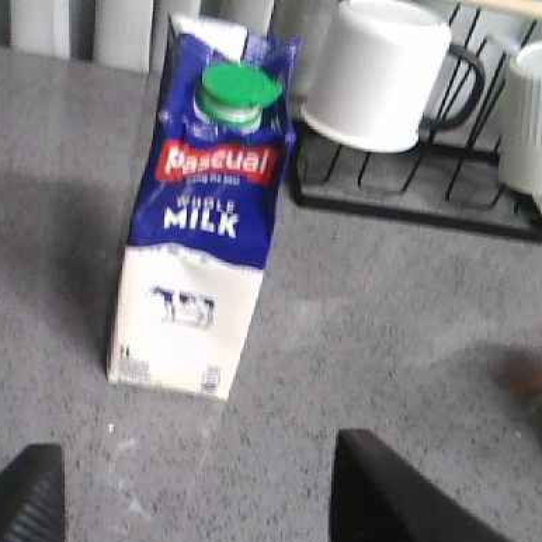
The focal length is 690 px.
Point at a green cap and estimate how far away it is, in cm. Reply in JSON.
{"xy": [235, 91], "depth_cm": 29.8}
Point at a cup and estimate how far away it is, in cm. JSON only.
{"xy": [384, 49], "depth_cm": 48.2}
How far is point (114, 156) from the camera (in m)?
0.59
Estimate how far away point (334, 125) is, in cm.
52.6
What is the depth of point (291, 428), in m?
0.42
